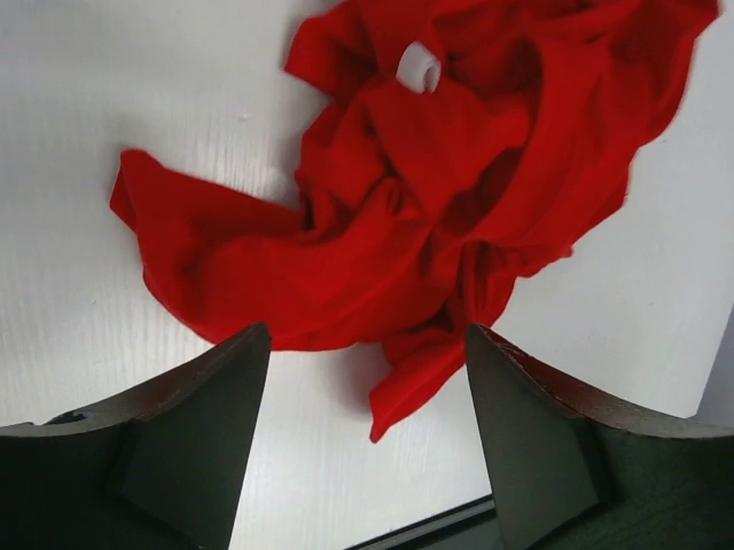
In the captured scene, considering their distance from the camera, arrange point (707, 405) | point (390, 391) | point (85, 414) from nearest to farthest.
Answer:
point (85, 414) → point (390, 391) → point (707, 405)

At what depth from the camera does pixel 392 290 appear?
0.880 feet

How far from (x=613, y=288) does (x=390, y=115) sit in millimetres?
339

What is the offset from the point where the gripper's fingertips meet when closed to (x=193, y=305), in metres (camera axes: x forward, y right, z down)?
(0.056, -0.079, -0.007)

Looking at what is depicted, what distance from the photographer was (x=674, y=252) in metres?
0.48

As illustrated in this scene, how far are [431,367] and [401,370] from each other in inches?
0.74

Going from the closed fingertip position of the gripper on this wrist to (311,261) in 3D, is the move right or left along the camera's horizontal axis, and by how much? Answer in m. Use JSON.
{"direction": "left", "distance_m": 0.027}

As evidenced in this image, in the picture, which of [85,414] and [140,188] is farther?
[140,188]

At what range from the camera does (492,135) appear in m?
0.18

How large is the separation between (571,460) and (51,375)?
0.760 ft

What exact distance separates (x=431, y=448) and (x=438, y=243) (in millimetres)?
191

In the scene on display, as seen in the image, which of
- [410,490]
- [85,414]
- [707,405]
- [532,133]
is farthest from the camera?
[707,405]

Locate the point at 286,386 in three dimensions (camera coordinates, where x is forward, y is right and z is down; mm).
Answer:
(279, -52, 65)

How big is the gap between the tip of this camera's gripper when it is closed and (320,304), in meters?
0.09

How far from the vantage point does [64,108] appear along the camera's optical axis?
0.612 feet

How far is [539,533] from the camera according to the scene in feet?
0.28

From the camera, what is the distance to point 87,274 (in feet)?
0.68

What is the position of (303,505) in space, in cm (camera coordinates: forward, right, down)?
(31.3, -4.6, 15.7)

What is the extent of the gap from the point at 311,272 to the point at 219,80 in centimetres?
10.1

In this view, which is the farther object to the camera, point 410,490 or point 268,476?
point 410,490

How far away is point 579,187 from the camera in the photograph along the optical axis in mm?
194

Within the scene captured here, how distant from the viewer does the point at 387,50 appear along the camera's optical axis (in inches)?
8.07

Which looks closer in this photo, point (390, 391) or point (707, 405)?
point (390, 391)

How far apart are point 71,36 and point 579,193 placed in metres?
0.22

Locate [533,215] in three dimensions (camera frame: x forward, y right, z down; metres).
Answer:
(0.202, 0.074, -0.030)

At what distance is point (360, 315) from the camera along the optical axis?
10.47 inches

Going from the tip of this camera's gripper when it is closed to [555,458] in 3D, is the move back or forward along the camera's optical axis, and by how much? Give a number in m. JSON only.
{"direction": "back", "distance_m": 0.072}
